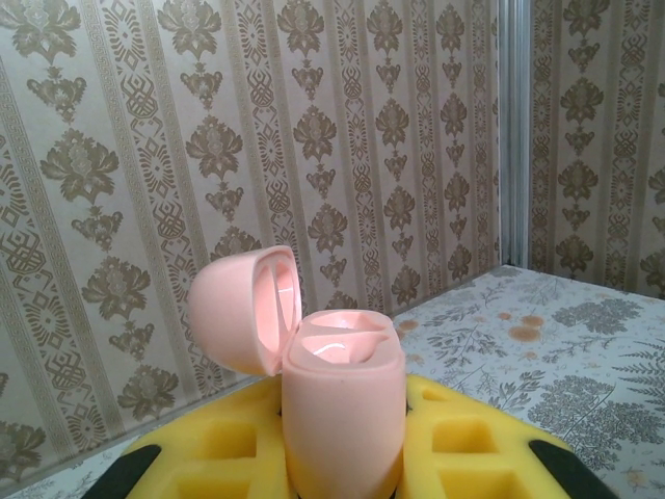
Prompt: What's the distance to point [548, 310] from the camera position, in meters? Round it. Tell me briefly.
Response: About 0.60 m.

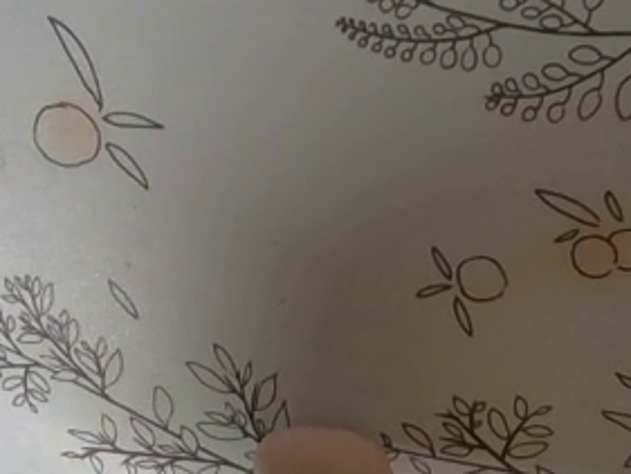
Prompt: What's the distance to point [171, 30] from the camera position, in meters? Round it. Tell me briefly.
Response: About 0.10 m.

